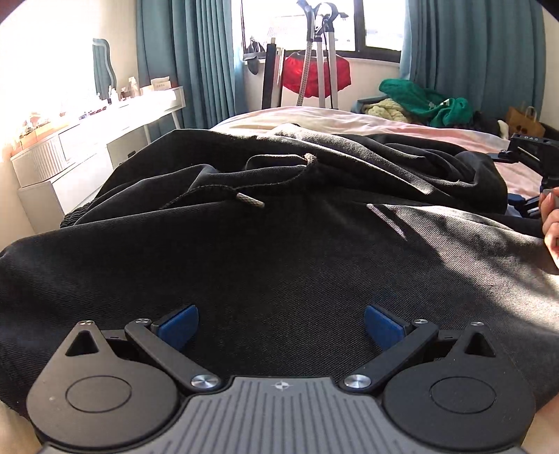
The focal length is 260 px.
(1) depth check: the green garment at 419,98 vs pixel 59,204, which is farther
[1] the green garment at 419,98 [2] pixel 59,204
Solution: 1
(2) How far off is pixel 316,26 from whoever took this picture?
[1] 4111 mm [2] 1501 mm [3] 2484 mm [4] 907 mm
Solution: 4
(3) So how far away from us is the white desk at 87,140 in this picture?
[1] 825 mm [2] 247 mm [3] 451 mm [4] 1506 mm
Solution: 1
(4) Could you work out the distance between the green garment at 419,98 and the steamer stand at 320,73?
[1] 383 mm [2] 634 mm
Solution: 2
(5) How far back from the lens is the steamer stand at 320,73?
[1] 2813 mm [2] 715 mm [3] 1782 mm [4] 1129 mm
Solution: 4
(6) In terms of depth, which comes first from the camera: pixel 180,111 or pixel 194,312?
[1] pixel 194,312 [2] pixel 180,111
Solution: 1
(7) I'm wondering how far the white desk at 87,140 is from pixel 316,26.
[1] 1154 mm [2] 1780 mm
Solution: 1
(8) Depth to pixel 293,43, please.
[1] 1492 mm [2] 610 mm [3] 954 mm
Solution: 1
